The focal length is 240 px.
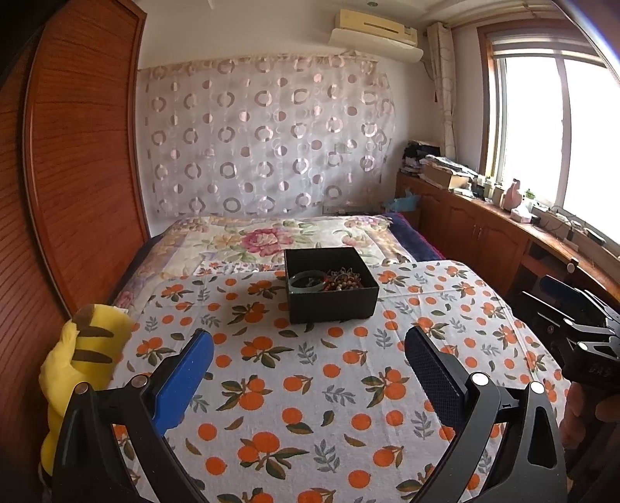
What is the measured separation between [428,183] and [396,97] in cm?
93.2

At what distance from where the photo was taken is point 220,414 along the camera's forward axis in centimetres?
20.7

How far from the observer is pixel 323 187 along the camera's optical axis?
213.0 centimetres

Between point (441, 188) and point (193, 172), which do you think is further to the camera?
point (193, 172)

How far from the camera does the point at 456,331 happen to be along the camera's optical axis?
31.6 centimetres

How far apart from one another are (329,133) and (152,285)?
1.841 metres

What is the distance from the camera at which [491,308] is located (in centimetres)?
35.4

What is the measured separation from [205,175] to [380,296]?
198.0 cm

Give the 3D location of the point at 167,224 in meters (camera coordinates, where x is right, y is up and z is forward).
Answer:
(-1.369, 0.374, 1.981)

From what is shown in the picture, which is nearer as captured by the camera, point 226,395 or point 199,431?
point 199,431

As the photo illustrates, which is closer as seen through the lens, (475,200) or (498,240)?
(498,240)

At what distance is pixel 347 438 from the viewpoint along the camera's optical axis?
19.1 centimetres

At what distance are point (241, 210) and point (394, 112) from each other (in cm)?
173.9

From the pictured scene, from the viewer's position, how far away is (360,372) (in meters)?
0.265

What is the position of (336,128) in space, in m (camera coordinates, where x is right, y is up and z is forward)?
(0.235, 1.195, 1.856)

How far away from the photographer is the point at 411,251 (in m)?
1.157

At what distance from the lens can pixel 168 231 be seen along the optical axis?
119.4 cm
